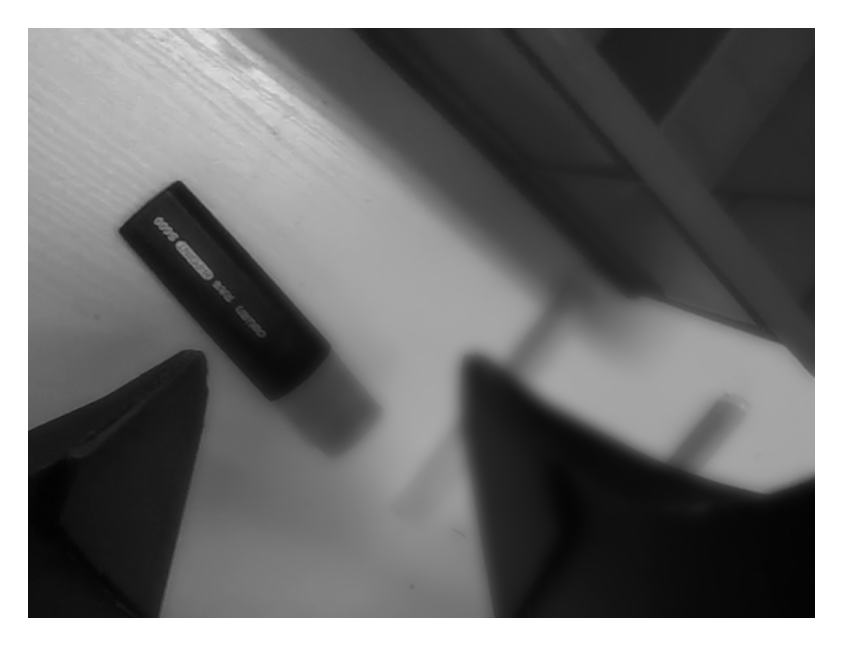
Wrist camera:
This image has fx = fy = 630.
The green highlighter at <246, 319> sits 2.1 inches from the gripper's fingertips.
